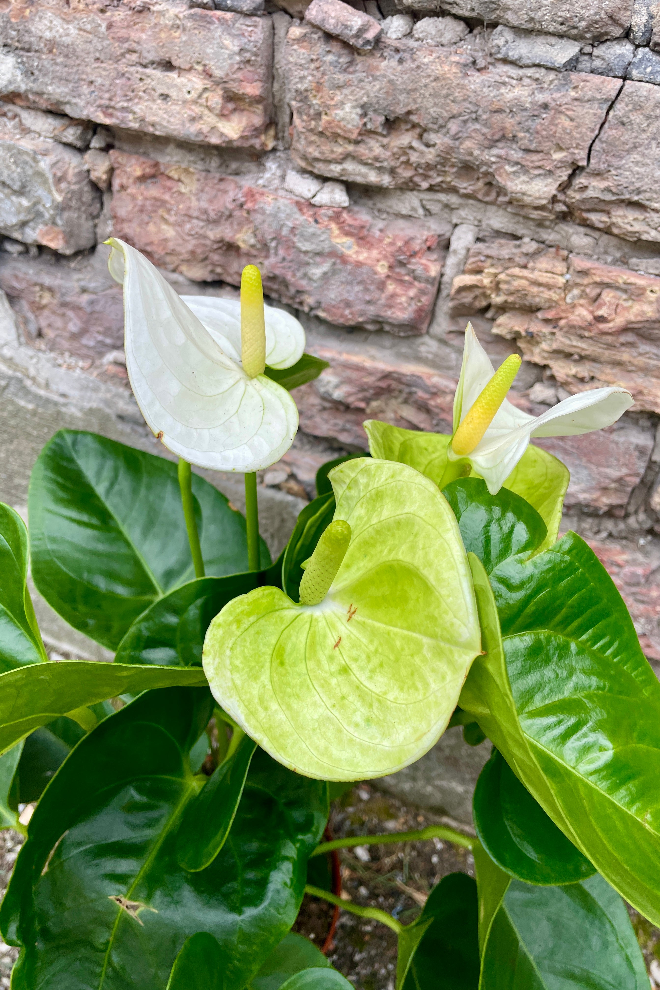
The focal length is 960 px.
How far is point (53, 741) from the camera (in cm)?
43.6
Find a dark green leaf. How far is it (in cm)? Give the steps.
Pixel: (120, 533)
Opposite edges: (31, 511), (266, 564)
Span in the image = √((266 - 31)² + (564 - 511)²) = 241 px
Real span ≈ 11.4 cm
Depth = focal length × real span / span in the image = 960 × 11.4 / 241 = 45.4 cm
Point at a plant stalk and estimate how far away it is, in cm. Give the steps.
Pixel: (397, 839)
Opposite edges: (314, 850), (472, 839)
Span in the image = √((472 - 314)² + (850 - 839)²) = 158 px
Real span ≈ 7.2 cm
Depth = focal length × real span / span in the image = 960 × 7.2 / 158 = 43.7 cm
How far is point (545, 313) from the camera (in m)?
0.434
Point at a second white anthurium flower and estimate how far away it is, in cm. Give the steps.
Pixel: (208, 366)
Opposite edges: (113, 237), (275, 459)
Span in the image = √((275 - 113)² + (459 - 237)²) = 275 px
Real span ≈ 9.2 cm
Depth = focal length × real span / span in the image = 960 × 9.2 / 275 = 32.1 cm
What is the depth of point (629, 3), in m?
0.366
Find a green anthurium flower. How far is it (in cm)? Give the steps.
Pixel: (354, 633)
Opposite edges: (286, 763), (434, 484)
Span in the image = √((434 - 286)² + (763 - 484)²) = 316 px
Real span ≈ 9.9 cm
Depth = focal length × real span / span in the image = 960 × 9.9 / 316 = 30.1 cm
